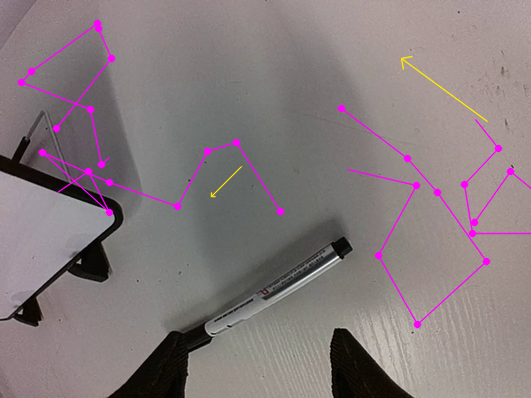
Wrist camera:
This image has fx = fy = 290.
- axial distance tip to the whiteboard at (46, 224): 5.9 cm
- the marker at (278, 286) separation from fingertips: 6.0 cm
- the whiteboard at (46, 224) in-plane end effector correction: left by 13.4 cm, then up by 1.1 cm
